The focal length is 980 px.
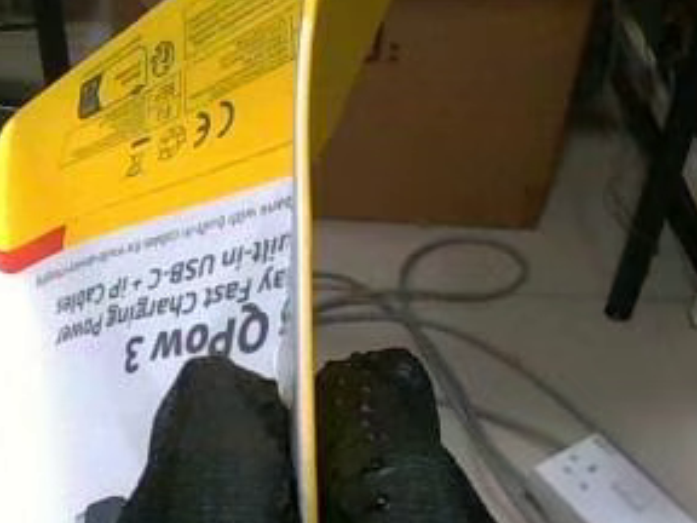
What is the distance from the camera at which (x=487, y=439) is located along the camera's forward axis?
0.97 metres

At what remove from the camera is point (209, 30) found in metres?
0.14

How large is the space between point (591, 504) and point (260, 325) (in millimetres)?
826

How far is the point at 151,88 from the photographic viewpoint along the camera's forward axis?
15.2 cm

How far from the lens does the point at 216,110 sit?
0.449ft

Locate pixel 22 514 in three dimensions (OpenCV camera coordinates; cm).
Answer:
(-4.4, 3.4, 12.8)

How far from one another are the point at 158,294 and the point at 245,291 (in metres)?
0.02

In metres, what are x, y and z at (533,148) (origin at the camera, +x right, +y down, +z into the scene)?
(0.201, -0.123, 1.134)

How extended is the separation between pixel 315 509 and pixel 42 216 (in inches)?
4.03

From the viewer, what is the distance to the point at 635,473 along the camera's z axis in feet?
2.99

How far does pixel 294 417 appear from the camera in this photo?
0.08 metres

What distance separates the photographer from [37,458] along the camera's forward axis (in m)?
0.13

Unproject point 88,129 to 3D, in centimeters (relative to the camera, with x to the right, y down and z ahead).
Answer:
(-4.3, -2.2, 16.0)

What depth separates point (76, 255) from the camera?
147mm

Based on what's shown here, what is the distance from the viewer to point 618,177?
128.8 cm

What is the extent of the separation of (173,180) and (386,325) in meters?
0.94

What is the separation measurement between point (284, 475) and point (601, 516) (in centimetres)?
85.7
